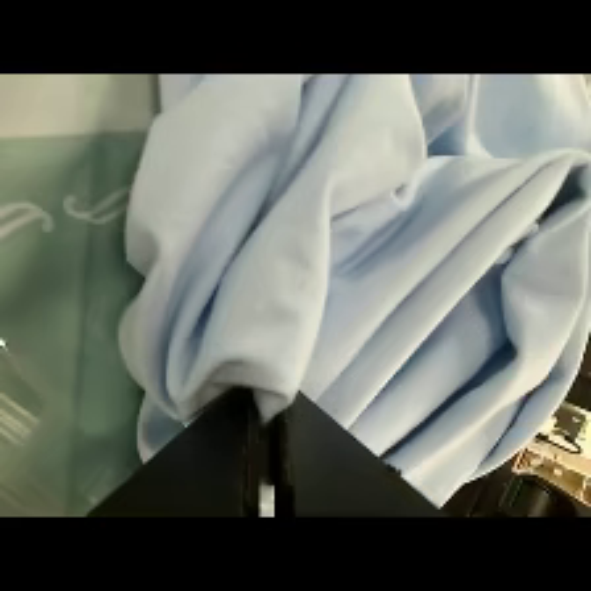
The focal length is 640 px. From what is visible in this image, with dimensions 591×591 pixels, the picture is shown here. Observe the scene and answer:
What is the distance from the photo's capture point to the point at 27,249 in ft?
0.479

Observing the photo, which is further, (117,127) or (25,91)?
(117,127)

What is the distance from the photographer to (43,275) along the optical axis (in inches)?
6.04

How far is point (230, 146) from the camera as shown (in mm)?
149

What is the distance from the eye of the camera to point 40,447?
17.8cm

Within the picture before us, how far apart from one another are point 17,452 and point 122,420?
0.038 metres

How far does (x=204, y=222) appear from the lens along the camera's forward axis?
14.8cm

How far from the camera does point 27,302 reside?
0.153m

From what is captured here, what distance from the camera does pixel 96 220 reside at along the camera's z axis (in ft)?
0.527

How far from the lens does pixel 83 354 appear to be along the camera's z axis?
0.176m

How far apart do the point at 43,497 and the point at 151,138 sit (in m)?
0.111

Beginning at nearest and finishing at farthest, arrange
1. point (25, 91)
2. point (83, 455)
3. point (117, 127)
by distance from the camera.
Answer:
1. point (25, 91)
2. point (117, 127)
3. point (83, 455)

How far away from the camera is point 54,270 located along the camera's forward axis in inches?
6.12

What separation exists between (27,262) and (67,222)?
14 millimetres

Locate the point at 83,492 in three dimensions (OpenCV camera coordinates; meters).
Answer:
(-0.061, 0.059, 0.202)

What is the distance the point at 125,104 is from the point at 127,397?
0.091 m

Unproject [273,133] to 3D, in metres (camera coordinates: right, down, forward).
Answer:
(-0.001, -0.042, 0.154)

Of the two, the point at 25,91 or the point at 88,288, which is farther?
the point at 88,288

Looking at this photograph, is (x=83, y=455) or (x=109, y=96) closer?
(x=109, y=96)

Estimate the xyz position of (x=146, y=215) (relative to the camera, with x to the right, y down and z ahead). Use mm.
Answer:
(-30, -21, 147)

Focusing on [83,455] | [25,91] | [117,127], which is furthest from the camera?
[83,455]

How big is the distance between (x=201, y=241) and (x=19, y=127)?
0.148 ft
